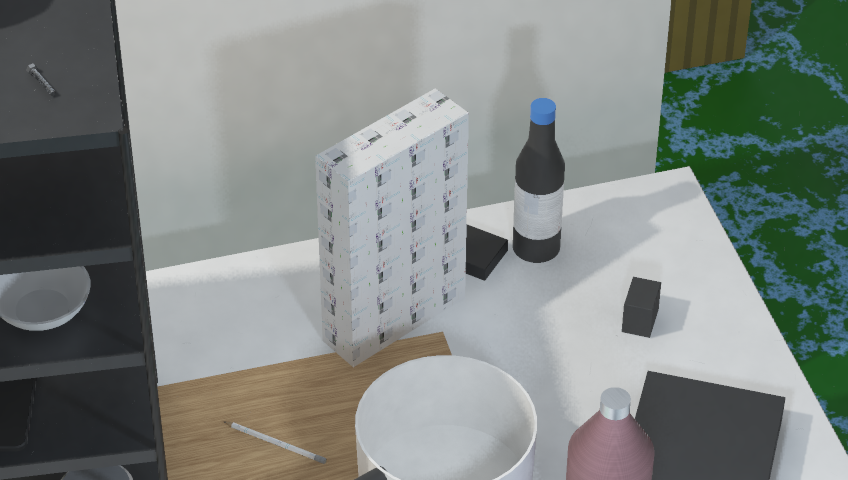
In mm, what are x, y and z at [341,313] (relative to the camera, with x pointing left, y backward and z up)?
(97, -2726, -86)

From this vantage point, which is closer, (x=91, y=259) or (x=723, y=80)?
(x=91, y=259)

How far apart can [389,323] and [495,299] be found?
6.11 inches

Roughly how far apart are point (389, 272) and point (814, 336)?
1.30 metres

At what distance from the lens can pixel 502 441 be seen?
267.8 centimetres

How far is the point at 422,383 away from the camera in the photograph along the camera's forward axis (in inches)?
104.23

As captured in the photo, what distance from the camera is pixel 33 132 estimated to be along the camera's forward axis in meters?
2.15

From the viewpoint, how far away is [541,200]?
2.83 meters

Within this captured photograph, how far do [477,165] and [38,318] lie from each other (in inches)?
34.89

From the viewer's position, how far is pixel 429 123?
263.2 centimetres

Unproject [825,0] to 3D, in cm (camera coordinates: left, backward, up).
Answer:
(-77.0, -446.4, 45.9)

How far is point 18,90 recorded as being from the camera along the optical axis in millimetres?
2190

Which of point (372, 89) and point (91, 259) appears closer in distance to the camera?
point (91, 259)

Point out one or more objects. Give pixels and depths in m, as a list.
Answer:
- bowl (43, 297): 2.405 m
- pencil (277, 442): 2.675 m

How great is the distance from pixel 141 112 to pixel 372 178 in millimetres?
431

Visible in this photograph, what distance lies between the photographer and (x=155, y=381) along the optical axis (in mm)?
2380

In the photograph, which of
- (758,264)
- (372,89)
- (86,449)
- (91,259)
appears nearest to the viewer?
(91,259)

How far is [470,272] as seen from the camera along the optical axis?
2.88 meters
